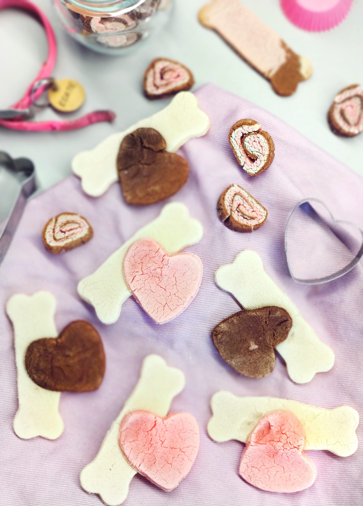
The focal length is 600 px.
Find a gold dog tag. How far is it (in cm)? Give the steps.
Position in the image: (66, 95)
Endpoints: (48, 97), (85, 93)
Size in pixels = √((85 − 48)² + (97 − 93)²) = 37 px
True size ≈ 2.8 cm
Depth = focal length × true size ÷ size in pixels = 600 × 2.8 ÷ 37 = 45.4 cm
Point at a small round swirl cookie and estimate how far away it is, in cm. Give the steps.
Position in the image: (251, 145)
Endpoints: (239, 119), (263, 170)
Size in pixels = √((263 − 239)² + (170 − 119)²) = 56 px
True size ≈ 3.6 cm
Depth = focal length × true size ÷ size in pixels = 600 × 3.6 ÷ 56 = 38.6 cm
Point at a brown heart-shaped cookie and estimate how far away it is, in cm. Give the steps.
Position in the image: (68, 359)
Endpoints: (27, 370), (103, 350)
Size in pixels = √((103 − 27)² + (370 − 350)²) = 79 px
True size ≈ 5.1 cm
Depth = focal length × true size ÷ size in pixels = 600 × 5.1 ÷ 79 = 38.7 cm
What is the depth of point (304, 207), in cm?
39.4
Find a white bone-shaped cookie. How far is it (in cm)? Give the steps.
Position in the image: (309, 416)
Endpoints: (212, 410), (354, 430)
Size in pixels = √((354 − 212)² + (430 − 410)²) = 143 px
True size ≈ 9.1 cm
Depth = focal length × true size ÷ size in pixels = 600 × 9.1 ÷ 143 = 38.2 cm
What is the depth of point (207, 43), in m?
0.457
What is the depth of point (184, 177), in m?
0.401
